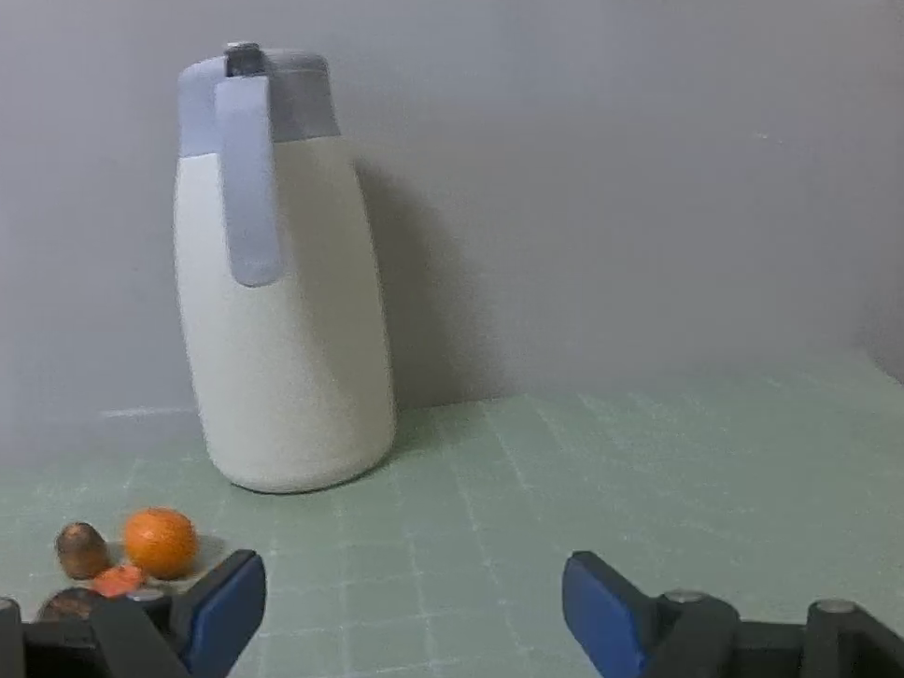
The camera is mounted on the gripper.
| depth to the orange located at [160, 542] | 13.4 in. |
| breadth of the white jug | 4.7 in. |
| the white jug distance from viewpoint | 15.7 in. |
